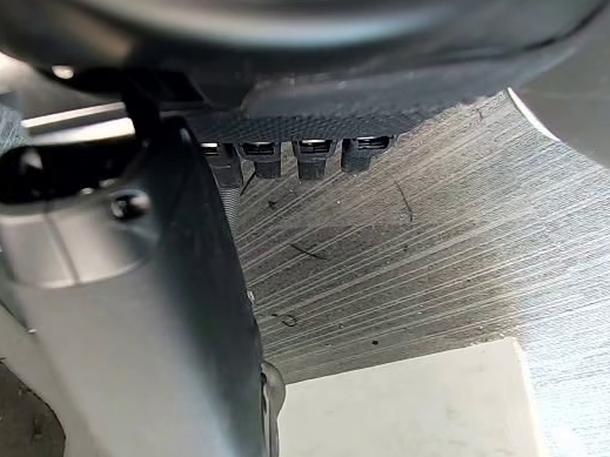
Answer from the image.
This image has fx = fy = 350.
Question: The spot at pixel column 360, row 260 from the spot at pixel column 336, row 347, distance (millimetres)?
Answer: 287

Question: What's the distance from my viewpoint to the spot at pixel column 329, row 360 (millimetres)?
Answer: 969

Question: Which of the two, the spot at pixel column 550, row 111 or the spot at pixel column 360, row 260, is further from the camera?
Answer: spot at pixel column 360, row 260

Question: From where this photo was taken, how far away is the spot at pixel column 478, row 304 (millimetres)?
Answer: 759

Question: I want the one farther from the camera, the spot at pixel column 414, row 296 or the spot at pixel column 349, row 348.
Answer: spot at pixel column 349, row 348

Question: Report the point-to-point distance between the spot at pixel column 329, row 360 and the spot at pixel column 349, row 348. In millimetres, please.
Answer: 82

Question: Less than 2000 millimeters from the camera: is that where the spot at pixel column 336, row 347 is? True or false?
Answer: True.

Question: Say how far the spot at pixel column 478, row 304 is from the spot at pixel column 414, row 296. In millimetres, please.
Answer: 127

